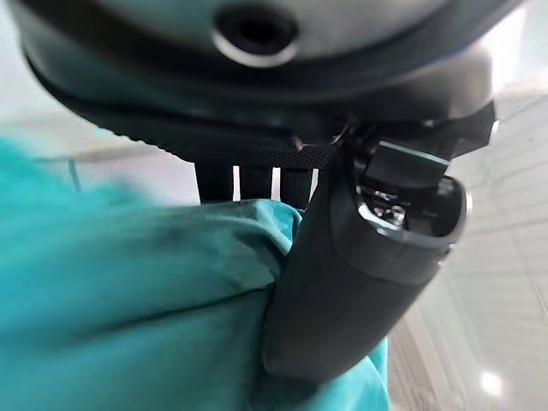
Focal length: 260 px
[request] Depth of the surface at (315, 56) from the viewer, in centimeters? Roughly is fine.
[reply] 5 cm.
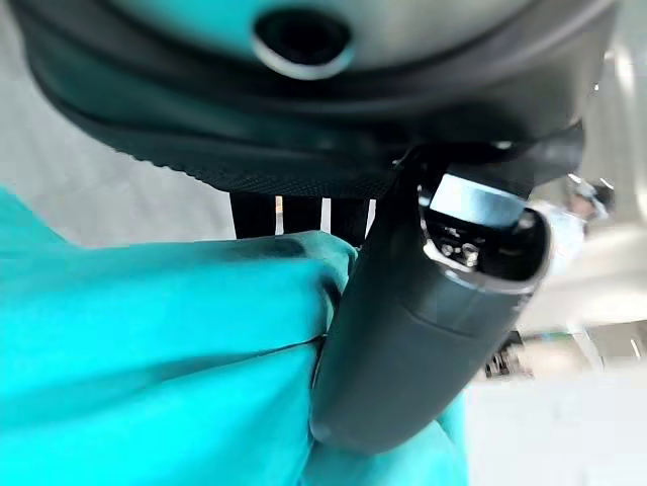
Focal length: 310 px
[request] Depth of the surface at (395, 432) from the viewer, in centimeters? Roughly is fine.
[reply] 8 cm.
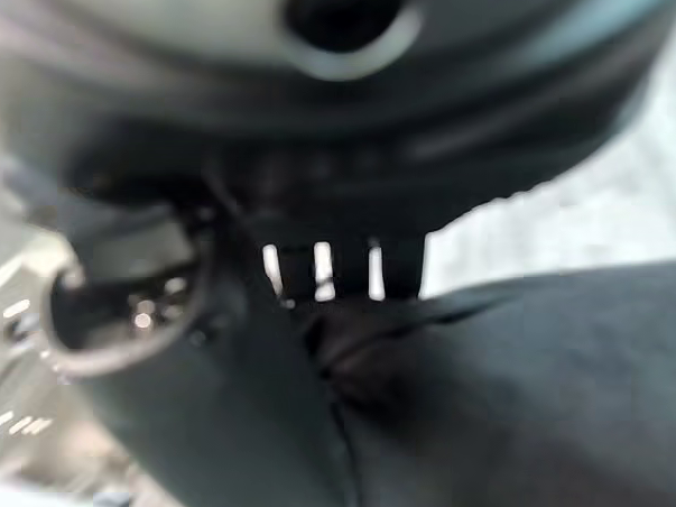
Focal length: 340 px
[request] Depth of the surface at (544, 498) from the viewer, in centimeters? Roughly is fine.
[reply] 7 cm.
